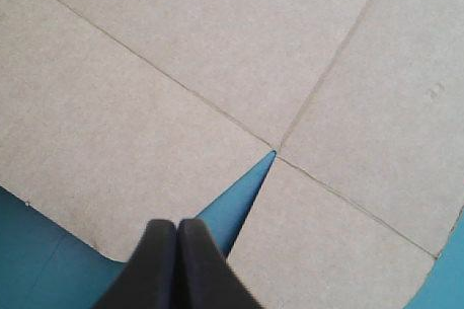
gap fingertips the notch at pixel 253,186 (m)	0.139
